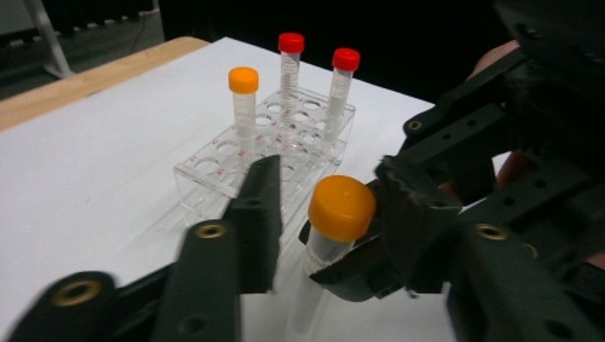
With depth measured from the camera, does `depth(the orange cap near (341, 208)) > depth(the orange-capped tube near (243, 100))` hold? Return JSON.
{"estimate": "no"}
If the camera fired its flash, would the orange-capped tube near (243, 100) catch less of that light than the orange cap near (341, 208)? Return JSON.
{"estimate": "yes"}
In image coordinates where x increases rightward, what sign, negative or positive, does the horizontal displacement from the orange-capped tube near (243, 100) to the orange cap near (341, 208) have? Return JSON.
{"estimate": "positive"}
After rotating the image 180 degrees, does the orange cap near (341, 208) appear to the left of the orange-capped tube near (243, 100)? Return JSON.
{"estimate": "yes"}
